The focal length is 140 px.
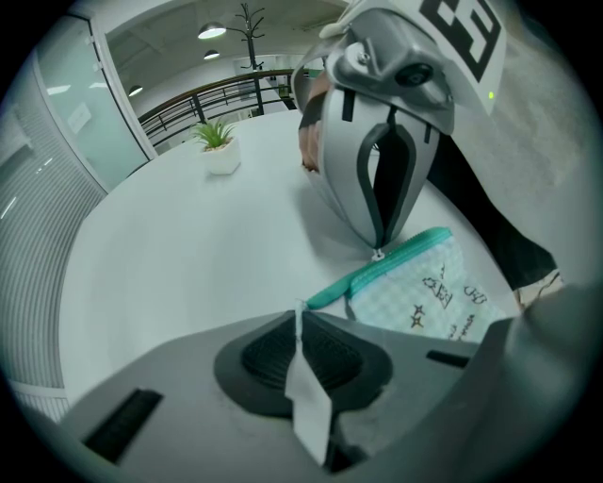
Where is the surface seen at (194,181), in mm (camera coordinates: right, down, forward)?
(-180, -104, 198)

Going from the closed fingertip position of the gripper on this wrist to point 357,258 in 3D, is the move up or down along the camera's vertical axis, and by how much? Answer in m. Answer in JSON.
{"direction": "up", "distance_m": 0.038}

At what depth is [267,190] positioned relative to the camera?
17.6cm

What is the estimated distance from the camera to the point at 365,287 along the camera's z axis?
0.094 m

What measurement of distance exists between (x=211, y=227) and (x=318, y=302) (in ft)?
0.458

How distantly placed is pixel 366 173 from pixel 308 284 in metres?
0.092

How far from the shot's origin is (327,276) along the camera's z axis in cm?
11.8

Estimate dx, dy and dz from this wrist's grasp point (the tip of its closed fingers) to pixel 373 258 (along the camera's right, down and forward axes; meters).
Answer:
(0.055, -0.040, 0.003)

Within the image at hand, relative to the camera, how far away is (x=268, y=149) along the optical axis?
0.777 ft

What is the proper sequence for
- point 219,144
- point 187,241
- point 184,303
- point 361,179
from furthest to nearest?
1. point 219,144
2. point 187,241
3. point 184,303
4. point 361,179

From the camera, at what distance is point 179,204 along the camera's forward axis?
6.79 inches

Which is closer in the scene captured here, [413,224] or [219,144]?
[413,224]

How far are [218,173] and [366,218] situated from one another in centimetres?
22.7

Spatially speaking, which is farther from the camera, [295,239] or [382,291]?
[295,239]

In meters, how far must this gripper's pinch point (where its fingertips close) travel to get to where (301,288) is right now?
0.017

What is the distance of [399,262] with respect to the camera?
102mm

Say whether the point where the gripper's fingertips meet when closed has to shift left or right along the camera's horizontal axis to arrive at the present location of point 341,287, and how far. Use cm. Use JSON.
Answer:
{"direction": "right", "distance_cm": 2.3}

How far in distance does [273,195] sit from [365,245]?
0.396 feet

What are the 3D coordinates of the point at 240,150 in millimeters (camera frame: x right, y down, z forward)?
(-119, -184, 243)

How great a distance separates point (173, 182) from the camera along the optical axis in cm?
20.5

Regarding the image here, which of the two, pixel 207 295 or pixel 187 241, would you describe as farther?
pixel 187 241

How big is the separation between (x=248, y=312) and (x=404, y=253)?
0.455 ft

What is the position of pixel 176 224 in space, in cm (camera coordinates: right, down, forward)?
(-16.5, -2.4, 15.4)

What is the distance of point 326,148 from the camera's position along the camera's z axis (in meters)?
0.062

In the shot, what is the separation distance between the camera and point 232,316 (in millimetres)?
102

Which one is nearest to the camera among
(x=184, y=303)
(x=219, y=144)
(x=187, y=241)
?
(x=184, y=303)

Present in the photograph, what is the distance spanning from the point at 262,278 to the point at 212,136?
21.3cm
